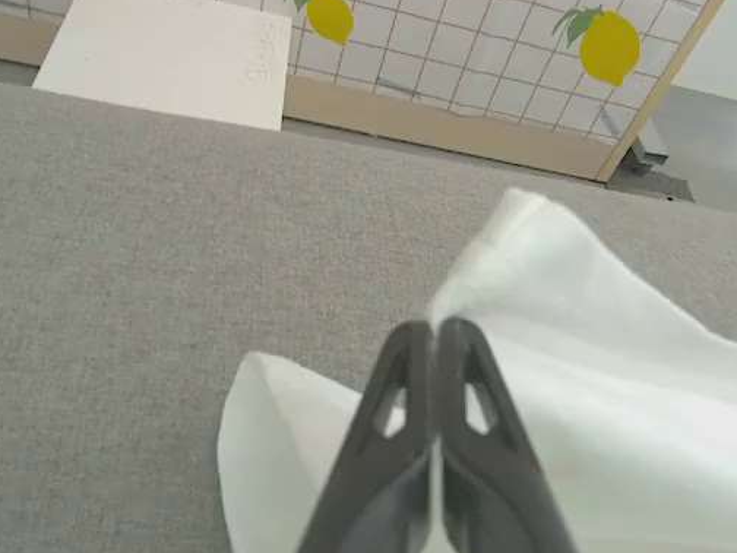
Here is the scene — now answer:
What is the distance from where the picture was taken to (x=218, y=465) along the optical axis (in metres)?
0.231

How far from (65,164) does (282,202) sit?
0.090 meters

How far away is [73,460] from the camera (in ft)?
0.732

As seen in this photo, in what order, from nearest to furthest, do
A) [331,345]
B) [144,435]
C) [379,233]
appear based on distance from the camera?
1. [144,435]
2. [331,345]
3. [379,233]

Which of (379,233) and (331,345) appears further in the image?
(379,233)

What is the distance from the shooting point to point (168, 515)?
0.217m

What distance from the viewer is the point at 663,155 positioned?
3.318 ft

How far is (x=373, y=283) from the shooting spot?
297mm

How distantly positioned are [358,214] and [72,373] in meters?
0.139

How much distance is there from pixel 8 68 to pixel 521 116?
0.632 m

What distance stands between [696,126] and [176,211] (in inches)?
44.50

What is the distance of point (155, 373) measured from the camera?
0.815 ft

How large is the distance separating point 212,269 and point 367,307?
2.44 inches

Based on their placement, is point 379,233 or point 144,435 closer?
point 144,435

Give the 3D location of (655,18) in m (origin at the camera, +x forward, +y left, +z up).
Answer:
(0.840, -0.340, 0.307)

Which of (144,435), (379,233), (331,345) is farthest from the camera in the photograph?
(379,233)

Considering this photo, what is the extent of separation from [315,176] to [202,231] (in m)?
0.064

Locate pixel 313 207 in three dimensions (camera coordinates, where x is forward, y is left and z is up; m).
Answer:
(0.322, 0.024, 0.031)

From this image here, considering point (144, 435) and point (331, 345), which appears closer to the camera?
point (144, 435)

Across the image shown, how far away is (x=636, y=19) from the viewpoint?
84.3cm

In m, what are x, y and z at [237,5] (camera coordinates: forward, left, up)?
(0.833, 0.148, 0.309)

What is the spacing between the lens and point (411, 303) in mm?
294

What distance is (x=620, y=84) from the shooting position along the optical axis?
910mm
